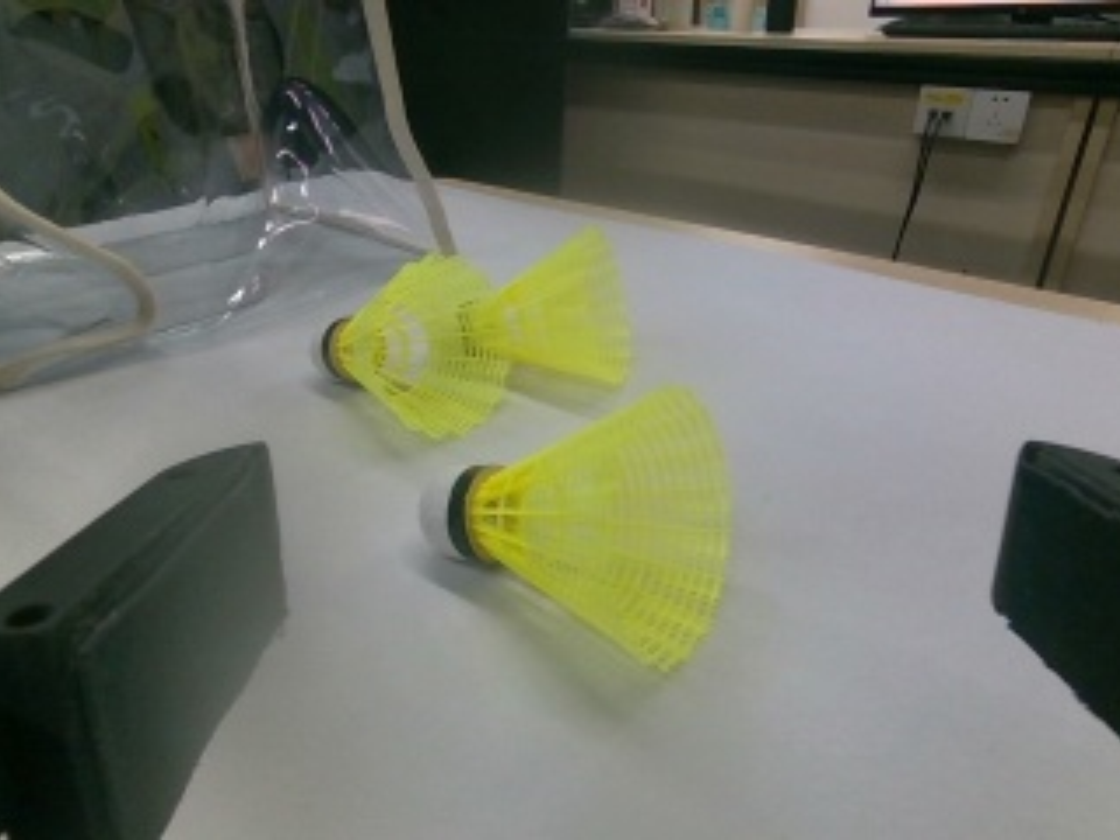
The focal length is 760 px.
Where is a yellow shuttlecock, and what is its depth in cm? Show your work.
Pixel: (645, 572)
Edges: (555, 445), (644, 662)
Apparent span = √((644 − 555)² + (662 − 445)²) = 235 px
Actual span ≈ 5.7 cm
Depth = focal length × actual span ÷ apparent span = 760 × 5.7 ÷ 235 = 18.4 cm
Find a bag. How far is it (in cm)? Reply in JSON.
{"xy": [12, 117], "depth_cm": 33.6}
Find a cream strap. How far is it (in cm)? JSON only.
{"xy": [15, 369], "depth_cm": 30.8}
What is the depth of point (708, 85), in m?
1.652
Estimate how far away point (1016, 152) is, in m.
1.325
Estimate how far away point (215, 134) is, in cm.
39.2
